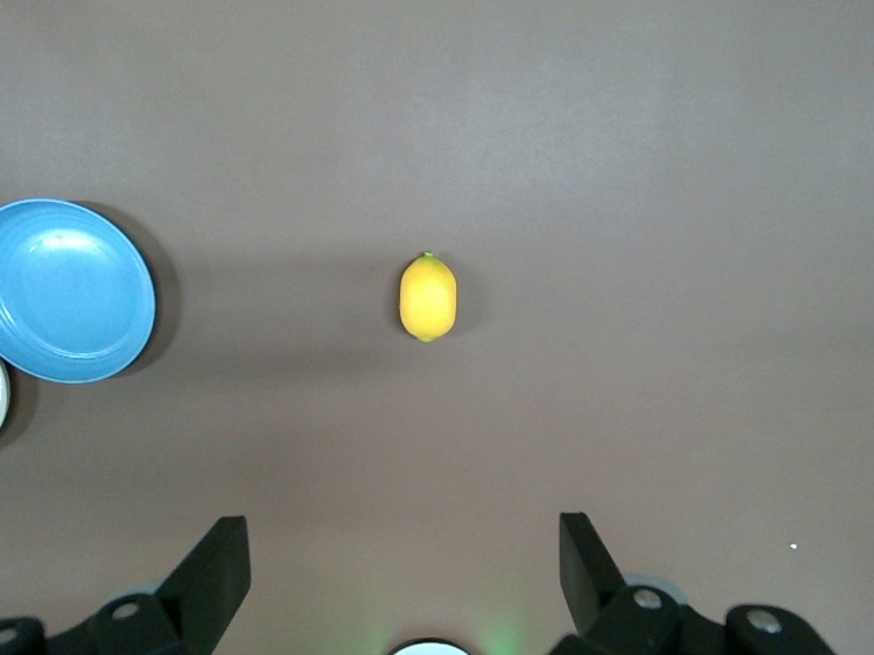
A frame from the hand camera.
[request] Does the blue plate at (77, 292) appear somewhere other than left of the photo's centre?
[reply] no
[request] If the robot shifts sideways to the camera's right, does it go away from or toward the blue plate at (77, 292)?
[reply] away from
